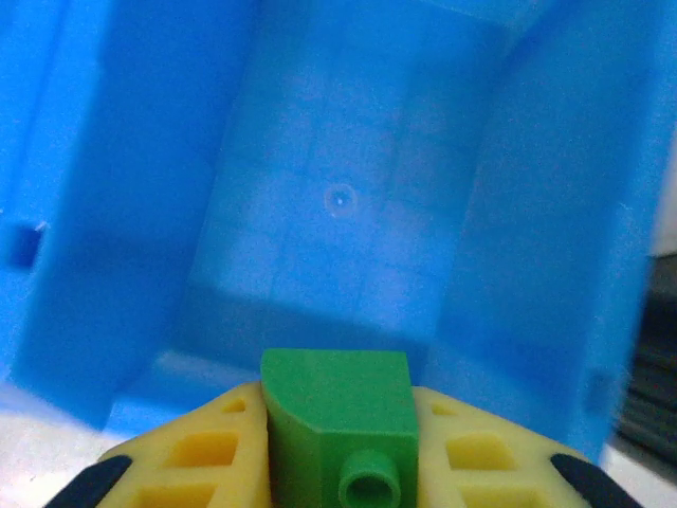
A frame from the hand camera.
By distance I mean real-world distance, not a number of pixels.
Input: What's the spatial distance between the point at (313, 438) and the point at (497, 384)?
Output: about 10 centimetres
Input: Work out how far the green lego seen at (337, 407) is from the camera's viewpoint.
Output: about 7 centimetres
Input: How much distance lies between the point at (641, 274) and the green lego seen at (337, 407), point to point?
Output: about 9 centimetres
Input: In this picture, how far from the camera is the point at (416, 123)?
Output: about 21 centimetres
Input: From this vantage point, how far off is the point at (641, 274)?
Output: about 11 centimetres
